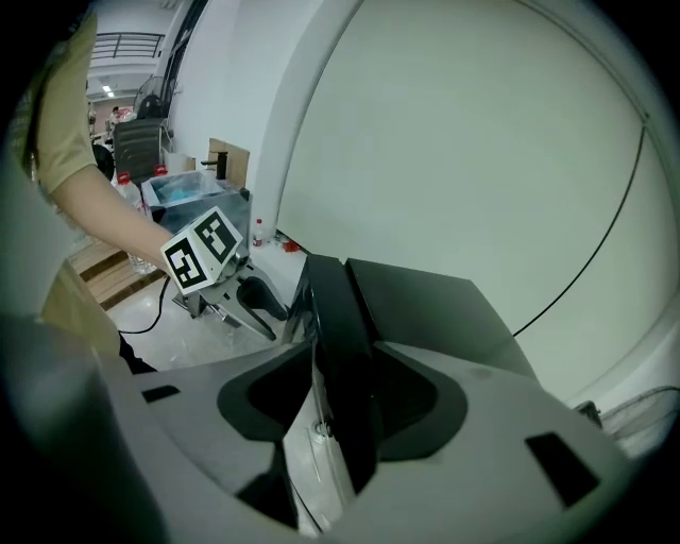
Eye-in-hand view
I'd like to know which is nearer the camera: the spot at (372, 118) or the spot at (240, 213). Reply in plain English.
The spot at (372, 118) sits closer.

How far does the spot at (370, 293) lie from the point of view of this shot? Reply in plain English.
14.6 cm from the camera.

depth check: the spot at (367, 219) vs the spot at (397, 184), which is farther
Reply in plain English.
It's the spot at (367, 219).

